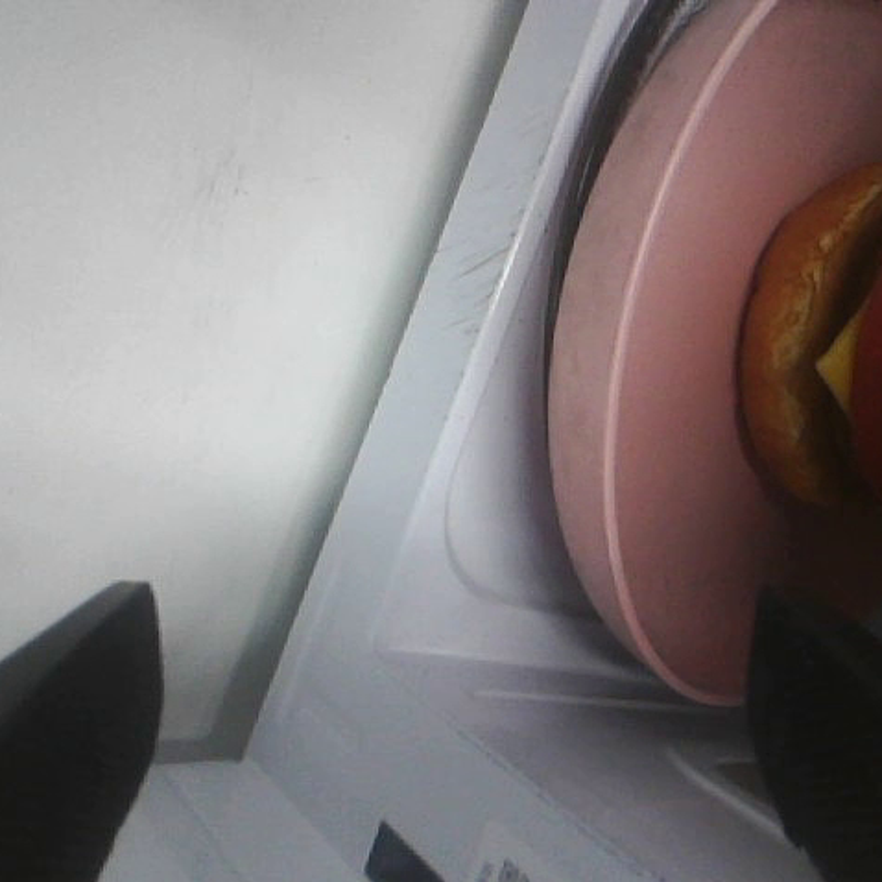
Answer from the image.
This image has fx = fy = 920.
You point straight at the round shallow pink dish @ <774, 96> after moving 8.9 cm right and 6.1 cm up.
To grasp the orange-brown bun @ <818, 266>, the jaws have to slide right.
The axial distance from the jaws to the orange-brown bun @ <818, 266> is 14.2 cm.
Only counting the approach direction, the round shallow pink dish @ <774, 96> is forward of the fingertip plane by 16.4 cm.
